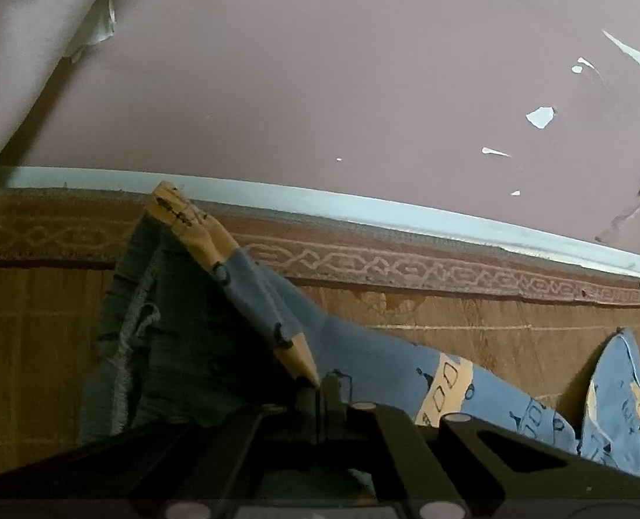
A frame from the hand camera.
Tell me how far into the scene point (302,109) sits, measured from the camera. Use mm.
266 mm
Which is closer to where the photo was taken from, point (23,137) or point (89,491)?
point (89,491)
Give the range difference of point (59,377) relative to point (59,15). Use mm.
48 mm
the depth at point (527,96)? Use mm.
286 mm
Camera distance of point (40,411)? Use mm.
160 mm
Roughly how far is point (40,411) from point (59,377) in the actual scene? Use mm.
20 mm
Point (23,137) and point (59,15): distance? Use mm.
127 mm
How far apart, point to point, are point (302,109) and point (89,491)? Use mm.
248 mm
